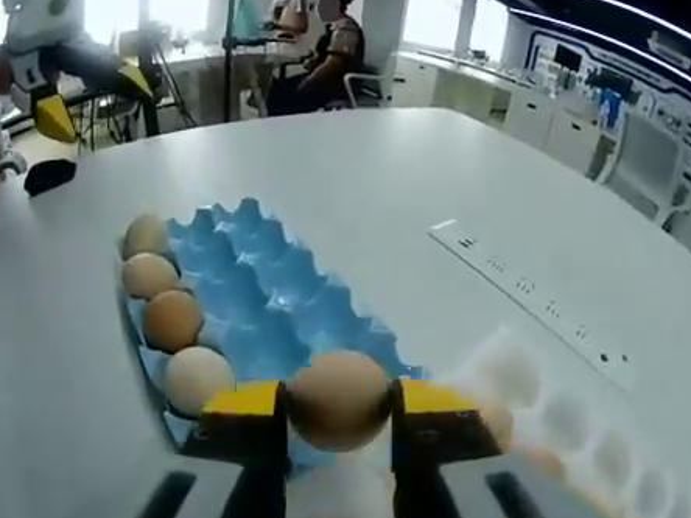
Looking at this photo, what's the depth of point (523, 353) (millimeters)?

Roughly 201 millimeters from the viewpoint.

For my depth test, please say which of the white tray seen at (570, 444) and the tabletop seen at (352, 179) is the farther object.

The tabletop.

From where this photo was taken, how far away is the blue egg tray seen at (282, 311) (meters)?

Depth: 0.200 meters.

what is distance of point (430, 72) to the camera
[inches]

Close to 101.6 inches.

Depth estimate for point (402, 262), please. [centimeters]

31.5 centimeters, roughly.

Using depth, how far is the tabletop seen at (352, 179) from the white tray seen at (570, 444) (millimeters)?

Looks like 394 millimeters.

